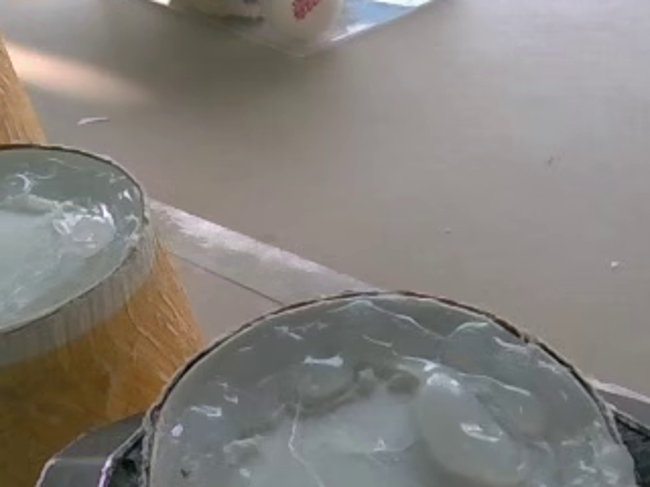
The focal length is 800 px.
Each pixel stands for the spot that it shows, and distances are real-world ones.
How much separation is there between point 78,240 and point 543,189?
0.19 metres

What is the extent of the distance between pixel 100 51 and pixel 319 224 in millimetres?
200

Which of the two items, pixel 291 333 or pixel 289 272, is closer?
pixel 291 333

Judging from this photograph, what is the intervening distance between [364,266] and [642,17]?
0.23 meters

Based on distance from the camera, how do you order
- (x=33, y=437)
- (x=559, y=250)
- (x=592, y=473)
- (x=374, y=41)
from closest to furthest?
(x=592, y=473), (x=33, y=437), (x=559, y=250), (x=374, y=41)

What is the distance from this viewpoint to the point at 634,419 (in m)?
0.08

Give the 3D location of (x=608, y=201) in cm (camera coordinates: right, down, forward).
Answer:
(9.1, -1.3, 26.5)

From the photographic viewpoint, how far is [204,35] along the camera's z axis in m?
0.42

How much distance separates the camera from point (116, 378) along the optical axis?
117 millimetres

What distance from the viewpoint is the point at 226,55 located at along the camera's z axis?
0.39 meters

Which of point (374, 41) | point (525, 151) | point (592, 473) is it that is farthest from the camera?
point (374, 41)

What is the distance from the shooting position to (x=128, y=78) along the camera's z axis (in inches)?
14.94

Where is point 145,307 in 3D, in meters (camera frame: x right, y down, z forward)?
(-0.027, 0.010, 0.119)

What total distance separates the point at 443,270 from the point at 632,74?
6.24 inches

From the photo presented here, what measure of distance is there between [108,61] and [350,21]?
0.389 ft

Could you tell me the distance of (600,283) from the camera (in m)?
0.23

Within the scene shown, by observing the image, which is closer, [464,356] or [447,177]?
[464,356]

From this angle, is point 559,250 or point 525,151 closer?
point 559,250

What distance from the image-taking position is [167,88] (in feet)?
1.20

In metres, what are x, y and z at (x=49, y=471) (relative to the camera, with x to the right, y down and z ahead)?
(-0.027, 0.022, 0.076)

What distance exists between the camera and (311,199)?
279 millimetres

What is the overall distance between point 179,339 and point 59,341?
23mm

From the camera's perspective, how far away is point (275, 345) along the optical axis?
0.295ft
